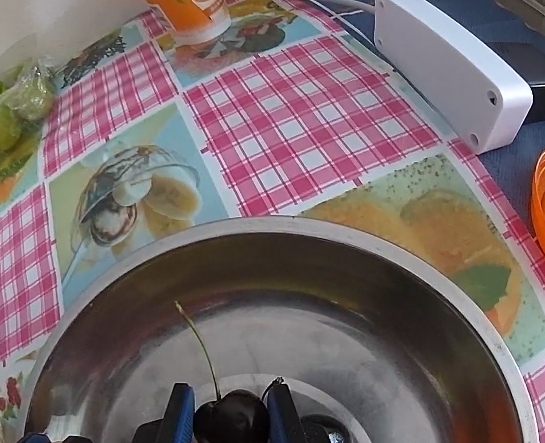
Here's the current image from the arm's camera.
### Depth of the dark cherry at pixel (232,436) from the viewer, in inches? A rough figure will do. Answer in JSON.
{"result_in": 4}

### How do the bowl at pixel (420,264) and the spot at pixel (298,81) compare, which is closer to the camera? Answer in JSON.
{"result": "bowl at pixel (420,264)"}

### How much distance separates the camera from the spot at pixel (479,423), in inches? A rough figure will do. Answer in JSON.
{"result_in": 4}

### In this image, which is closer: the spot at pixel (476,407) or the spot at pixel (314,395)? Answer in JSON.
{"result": "spot at pixel (476,407)"}

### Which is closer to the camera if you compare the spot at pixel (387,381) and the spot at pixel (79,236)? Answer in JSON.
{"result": "spot at pixel (387,381)"}

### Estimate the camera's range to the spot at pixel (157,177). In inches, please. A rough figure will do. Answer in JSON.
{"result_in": 8}

